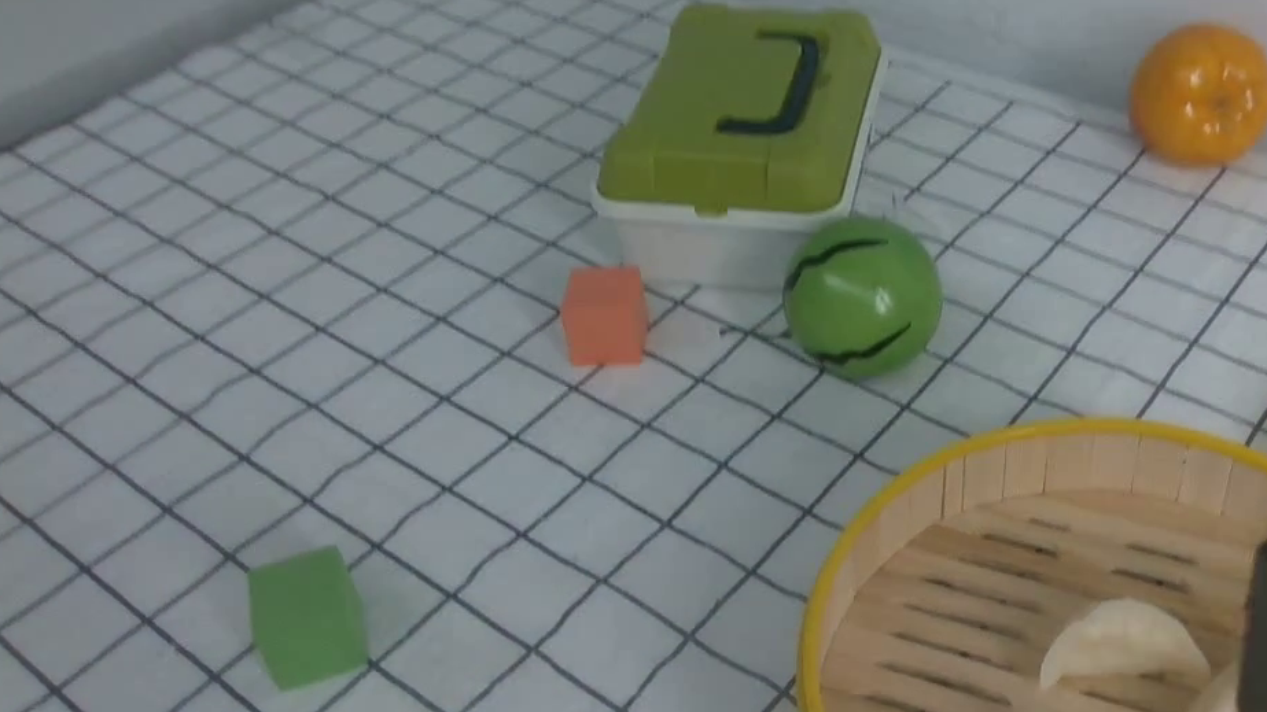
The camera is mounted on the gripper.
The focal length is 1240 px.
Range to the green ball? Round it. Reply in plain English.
Roughly 0.53 meters.
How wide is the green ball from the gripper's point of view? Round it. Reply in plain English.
I'd estimate 0.07 meters.
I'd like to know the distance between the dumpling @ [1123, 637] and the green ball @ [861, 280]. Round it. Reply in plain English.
Roughly 0.18 meters.
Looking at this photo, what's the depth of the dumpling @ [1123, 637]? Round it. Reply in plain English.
Approximately 0.43 meters.
